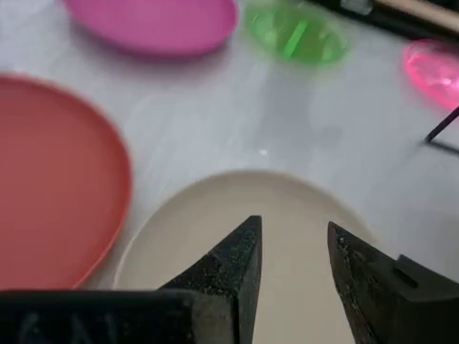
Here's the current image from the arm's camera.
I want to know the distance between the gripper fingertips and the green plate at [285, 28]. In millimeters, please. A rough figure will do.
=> Approximately 391 millimeters
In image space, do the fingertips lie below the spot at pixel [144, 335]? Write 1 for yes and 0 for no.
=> 0
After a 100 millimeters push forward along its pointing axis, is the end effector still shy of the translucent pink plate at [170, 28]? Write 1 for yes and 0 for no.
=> 1
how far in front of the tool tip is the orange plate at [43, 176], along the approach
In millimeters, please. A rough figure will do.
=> Approximately 117 millimeters
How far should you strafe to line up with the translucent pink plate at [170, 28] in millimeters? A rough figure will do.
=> Left by 117 millimeters
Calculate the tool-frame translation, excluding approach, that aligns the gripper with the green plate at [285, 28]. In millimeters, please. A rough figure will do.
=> Right by 23 millimeters; up by 94 millimeters
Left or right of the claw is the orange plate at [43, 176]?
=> Left
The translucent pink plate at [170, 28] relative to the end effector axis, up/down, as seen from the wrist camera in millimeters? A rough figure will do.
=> Up by 89 millimeters
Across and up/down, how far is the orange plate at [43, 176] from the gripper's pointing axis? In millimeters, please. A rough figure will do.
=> Left by 173 millimeters; down by 27 millimeters
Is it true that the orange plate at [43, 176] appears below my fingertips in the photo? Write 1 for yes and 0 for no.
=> 0
